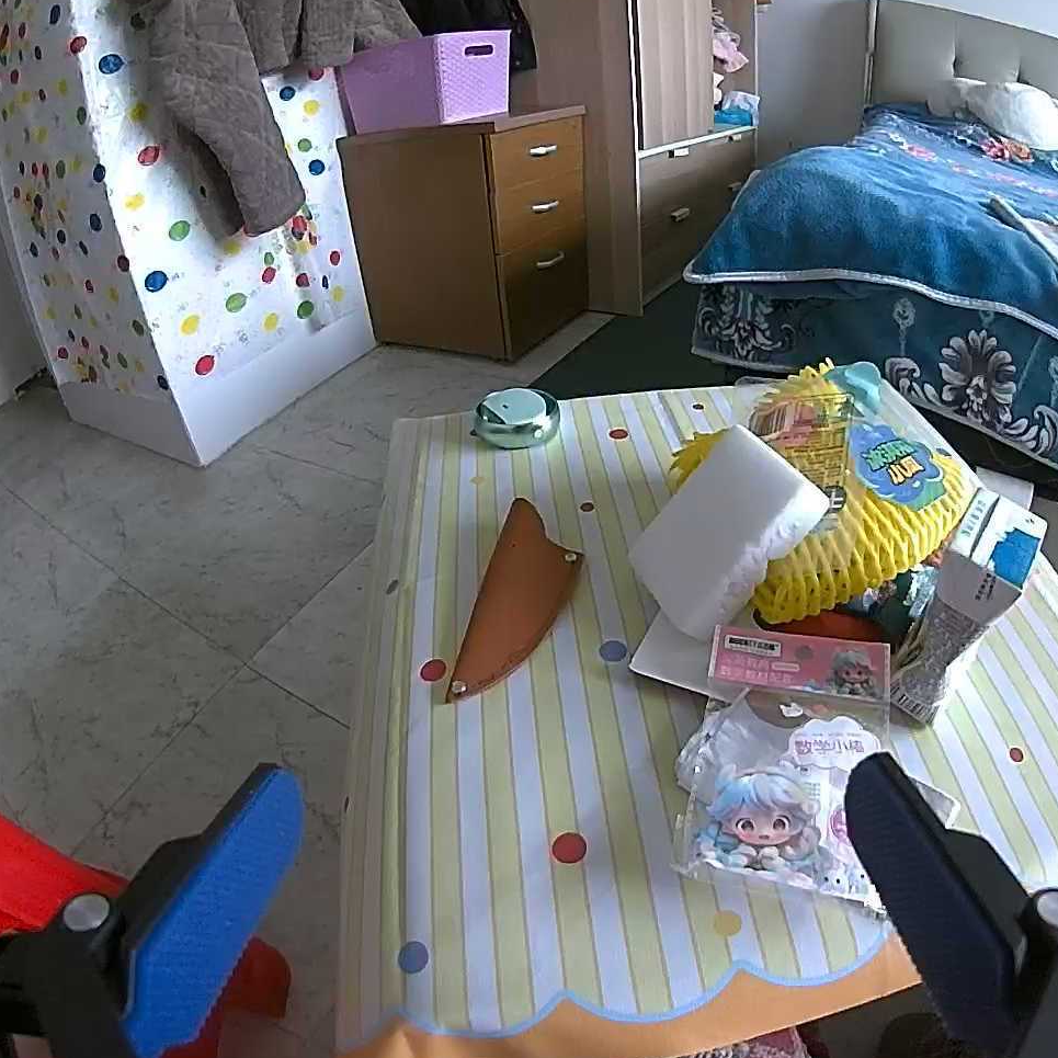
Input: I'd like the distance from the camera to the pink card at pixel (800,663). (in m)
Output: About 0.321m.
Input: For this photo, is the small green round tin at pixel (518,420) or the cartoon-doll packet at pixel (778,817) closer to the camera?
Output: The cartoon-doll packet.
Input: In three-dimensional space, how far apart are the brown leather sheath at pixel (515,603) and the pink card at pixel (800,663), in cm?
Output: About 15.8cm.
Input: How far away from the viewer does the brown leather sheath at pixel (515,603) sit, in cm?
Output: About 37.8cm.
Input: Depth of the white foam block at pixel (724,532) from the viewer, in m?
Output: About 0.337m.
